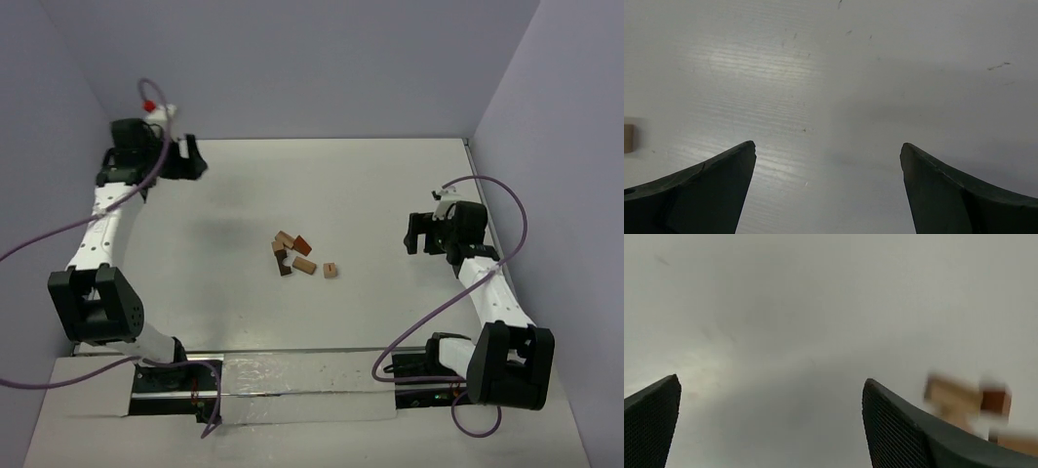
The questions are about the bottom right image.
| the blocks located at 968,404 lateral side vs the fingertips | right |
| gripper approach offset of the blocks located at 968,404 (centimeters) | 11.4 |
